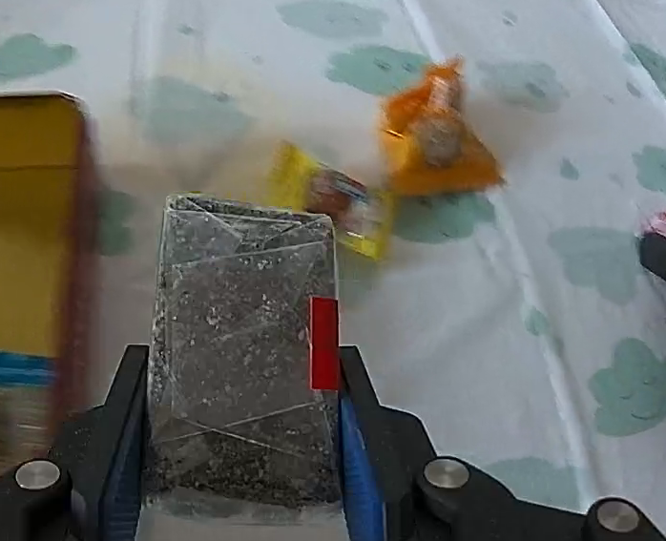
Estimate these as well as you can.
nearer to lens (the spot at pixel [618, 449] / the spot at pixel [579, 0]): The spot at pixel [618, 449]
range to the spot at pixel [533, 426]: 22.5cm
closer: the spot at pixel [438, 44] or the spot at pixel [134, 272]: The spot at pixel [134, 272]
more distant of the spot at pixel [418, 234] / the spot at pixel [324, 0]: The spot at pixel [324, 0]
true distance the spot at pixel [438, 44] to the spot at pixel [324, 0]: 7.8cm
the spot at pixel [618, 449] distance from the spot at pixel [134, 272]: 21.9cm
